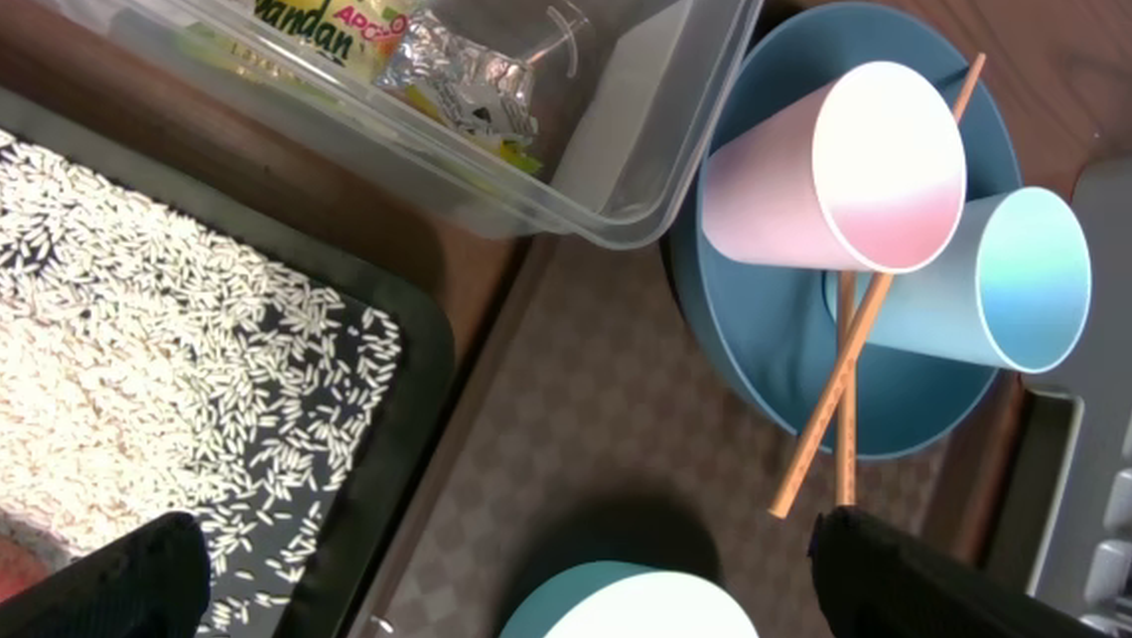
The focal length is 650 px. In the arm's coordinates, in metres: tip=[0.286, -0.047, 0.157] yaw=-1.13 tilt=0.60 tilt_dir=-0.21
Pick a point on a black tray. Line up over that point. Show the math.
Black tray: at (370, 503)
Where the gripper would land: (338, 410)
Error right in the picture ≈ 0.012 m
Error up in the picture ≈ -0.036 m
Picture right, in the arm's axes = (cos(yaw), sin(yaw)) = (cos(-1.13), sin(-1.13)) = (0.427, -0.904)
Picture up, in the arm's axes = (-sin(yaw), cos(yaw)) = (0.904, 0.427)
Move = error right × picture right + error up × picture up = 0.012 × (0.427, -0.904) + (-0.036) × (0.904, 0.427) = (-0.027, -0.026) m
Target = tip + move = (0.286, -0.047) + (-0.027, -0.026) = (0.259, -0.073) m
Distance to move = √((-0.027)² + (-0.026)²) = 0.037 m
Lined up to begin with (within 0.02 m)? 0.037 ≥ 0.02, so no
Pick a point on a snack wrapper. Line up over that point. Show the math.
Snack wrapper: at (330, 4)
Where the gripper would land: (338, 410)
Error right in the picture ≈ -0.007 m
Error up in the picture ≈ 0.149 m
Picture right, in the arm's axes = (cos(yaw), sin(yaw)) = (cos(-1.13), sin(-1.13)) = (0.427, -0.904)
Picture up, in the arm's axes = (-sin(yaw), cos(yaw)) = (0.904, 0.427)
Move = error right × picture right + error up × picture up = -0.007 × (0.427, -0.904) + 0.149 × (0.904, 0.427) = (0.132, 0.070) m
Target = tip + move = (0.286, -0.047) + (0.132, 0.070) = (0.418, 0.023) m
Distance to move = √(0.132² + 0.070²) = 0.149 m
Lined up to begin with (within 0.02 m)? 0.149 ≥ 0.02, so no
